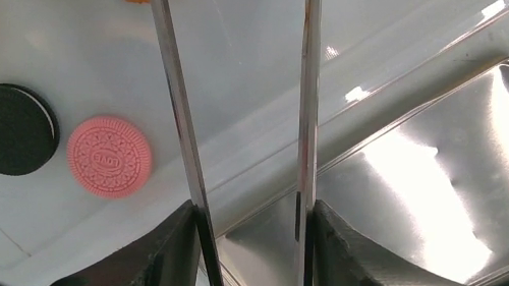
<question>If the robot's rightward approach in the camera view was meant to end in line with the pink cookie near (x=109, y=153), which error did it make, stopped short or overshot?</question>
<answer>overshot</answer>
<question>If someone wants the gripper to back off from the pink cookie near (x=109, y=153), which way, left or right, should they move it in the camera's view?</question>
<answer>right</answer>
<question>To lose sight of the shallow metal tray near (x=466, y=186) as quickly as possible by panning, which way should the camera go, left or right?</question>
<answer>left</answer>
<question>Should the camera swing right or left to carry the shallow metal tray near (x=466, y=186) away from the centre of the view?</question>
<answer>left</answer>
